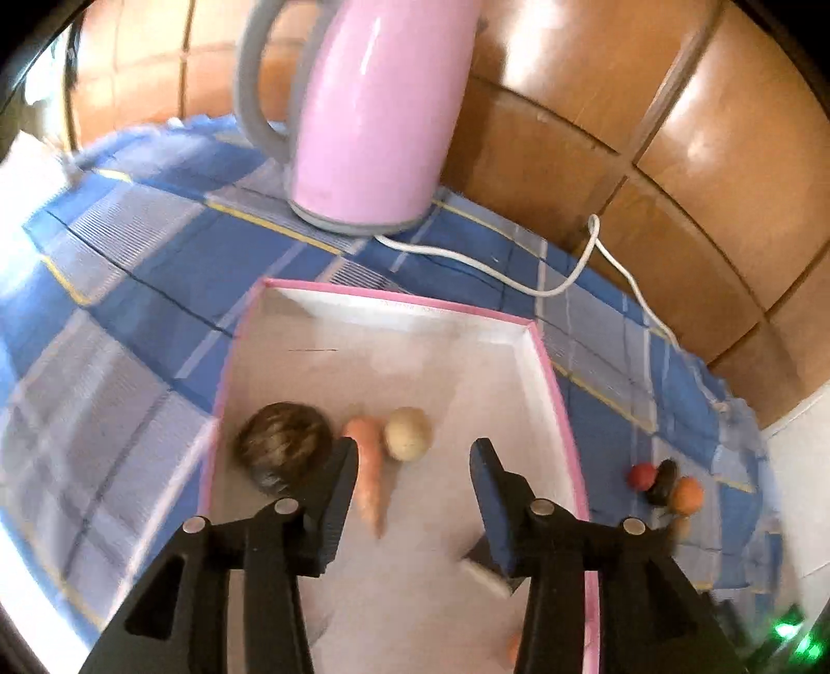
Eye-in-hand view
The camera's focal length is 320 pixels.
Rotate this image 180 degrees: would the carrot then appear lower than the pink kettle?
no
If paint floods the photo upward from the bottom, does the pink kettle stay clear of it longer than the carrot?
yes
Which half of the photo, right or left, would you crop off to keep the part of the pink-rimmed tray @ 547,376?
left
